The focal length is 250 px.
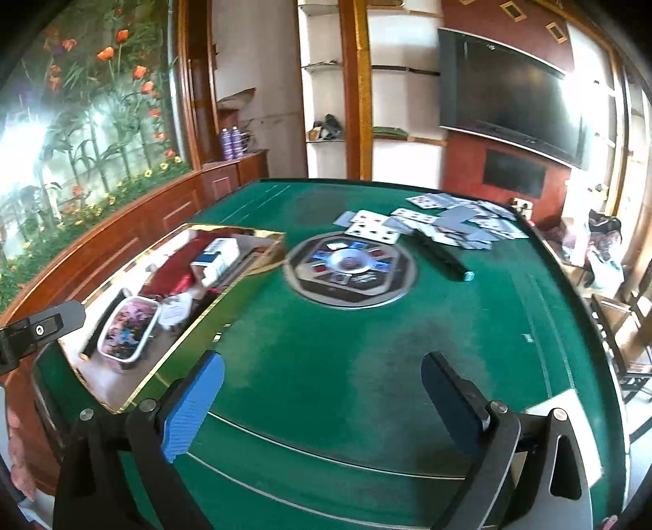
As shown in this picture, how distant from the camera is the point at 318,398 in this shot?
0.20 meters

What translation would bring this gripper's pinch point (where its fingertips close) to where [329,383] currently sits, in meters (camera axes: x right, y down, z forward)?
(0.006, 0.055, 0.081)

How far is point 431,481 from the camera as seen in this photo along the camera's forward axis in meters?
0.13

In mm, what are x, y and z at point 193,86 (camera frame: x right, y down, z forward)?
(-854, -1293, 1117)

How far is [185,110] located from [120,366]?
1.47 m

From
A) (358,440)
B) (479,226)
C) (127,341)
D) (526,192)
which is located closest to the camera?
(358,440)

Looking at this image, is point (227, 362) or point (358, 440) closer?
point (358, 440)

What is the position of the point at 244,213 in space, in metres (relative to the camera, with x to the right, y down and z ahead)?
(-0.178, -0.157, 0.546)

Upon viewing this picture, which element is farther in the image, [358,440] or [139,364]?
[139,364]

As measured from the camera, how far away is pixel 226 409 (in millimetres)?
189

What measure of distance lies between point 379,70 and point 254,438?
1767 mm

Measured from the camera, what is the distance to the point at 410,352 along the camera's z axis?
231 millimetres

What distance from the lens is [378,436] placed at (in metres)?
0.17

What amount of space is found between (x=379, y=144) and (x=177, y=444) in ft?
5.62

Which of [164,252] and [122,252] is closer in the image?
[164,252]

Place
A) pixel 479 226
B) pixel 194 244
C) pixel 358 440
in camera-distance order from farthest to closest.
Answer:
pixel 479 226 > pixel 194 244 > pixel 358 440

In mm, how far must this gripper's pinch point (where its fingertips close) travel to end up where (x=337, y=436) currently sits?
95

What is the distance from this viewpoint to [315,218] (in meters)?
0.49

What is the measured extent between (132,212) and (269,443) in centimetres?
119.1

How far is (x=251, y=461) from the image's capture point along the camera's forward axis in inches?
6.01

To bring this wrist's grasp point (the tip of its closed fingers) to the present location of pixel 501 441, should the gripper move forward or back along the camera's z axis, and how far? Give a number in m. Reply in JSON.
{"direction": "back", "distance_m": 0.083}

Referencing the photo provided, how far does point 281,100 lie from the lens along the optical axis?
4.648 ft

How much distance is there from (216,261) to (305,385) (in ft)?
0.69

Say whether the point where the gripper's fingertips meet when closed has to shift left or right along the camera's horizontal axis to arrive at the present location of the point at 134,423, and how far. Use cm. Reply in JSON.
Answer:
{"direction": "left", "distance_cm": 6.1}

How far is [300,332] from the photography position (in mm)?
261

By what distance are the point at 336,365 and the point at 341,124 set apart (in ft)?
5.21

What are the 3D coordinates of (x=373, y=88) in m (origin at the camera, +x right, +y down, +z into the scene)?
(0.321, -1.213, 1.205)
